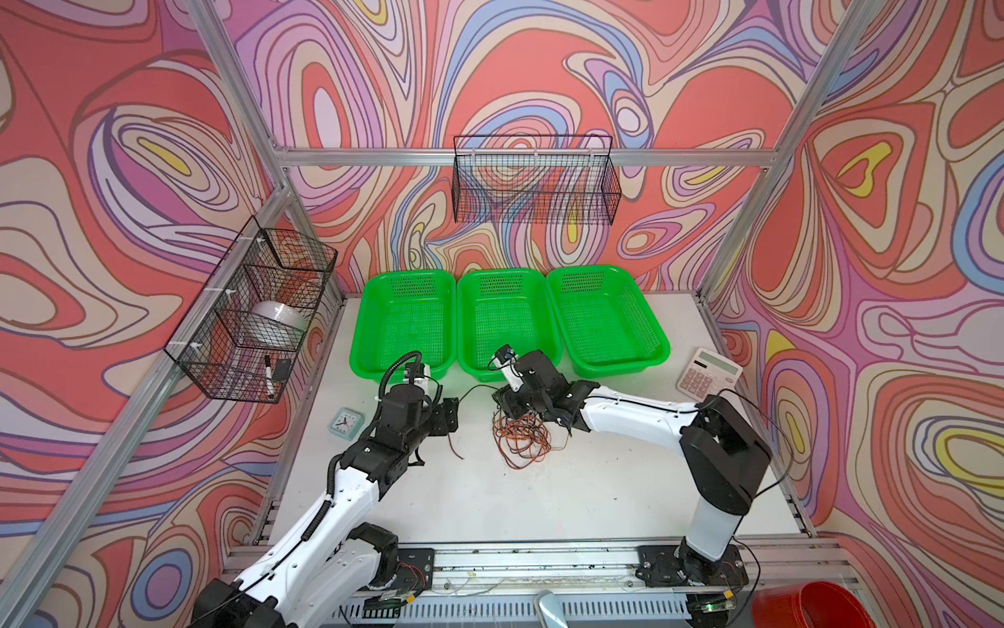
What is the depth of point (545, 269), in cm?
122.8
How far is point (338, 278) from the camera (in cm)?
121.8
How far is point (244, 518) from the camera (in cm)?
80.7
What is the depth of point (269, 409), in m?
0.906
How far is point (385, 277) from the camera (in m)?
1.155
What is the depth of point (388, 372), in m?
0.596
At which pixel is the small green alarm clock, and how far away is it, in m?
(345, 423), 0.919 m
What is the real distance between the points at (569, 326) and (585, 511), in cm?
51.8
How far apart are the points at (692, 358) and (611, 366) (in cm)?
28.9
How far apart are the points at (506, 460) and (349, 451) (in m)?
0.397
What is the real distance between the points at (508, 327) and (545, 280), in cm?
17.9
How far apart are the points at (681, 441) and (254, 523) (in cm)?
89.3
